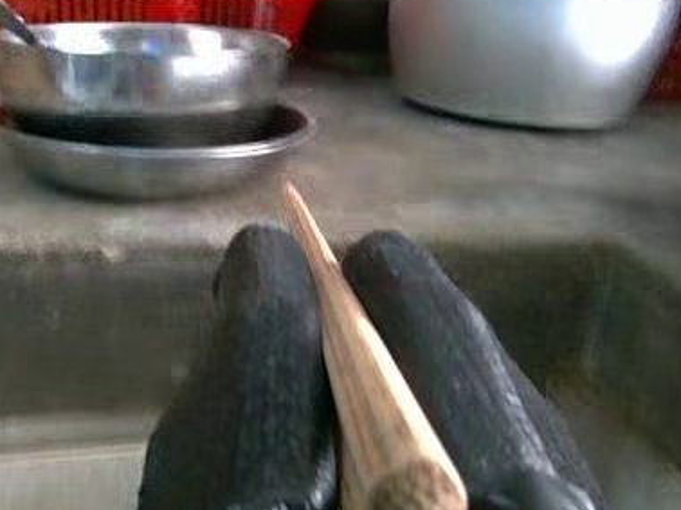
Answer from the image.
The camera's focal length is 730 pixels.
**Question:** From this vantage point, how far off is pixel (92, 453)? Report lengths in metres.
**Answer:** 0.304

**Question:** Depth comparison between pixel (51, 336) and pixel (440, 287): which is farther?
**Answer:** pixel (51, 336)

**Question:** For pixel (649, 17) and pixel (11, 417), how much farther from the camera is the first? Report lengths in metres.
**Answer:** 0.208

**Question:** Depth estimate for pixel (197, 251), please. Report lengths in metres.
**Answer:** 0.283

